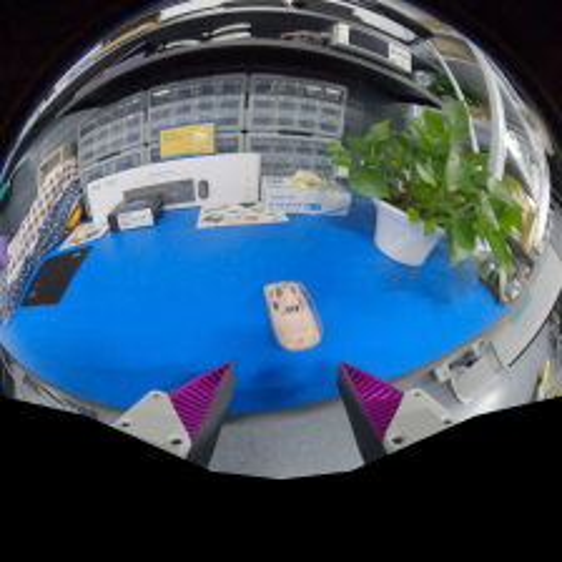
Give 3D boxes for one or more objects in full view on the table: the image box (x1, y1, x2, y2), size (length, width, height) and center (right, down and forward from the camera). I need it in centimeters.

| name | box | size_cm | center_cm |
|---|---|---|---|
| beige toy car | [263, 281, 321, 351] | [9.8, 6.3, 1.9] | [1.7, 4.1, 27.5] |

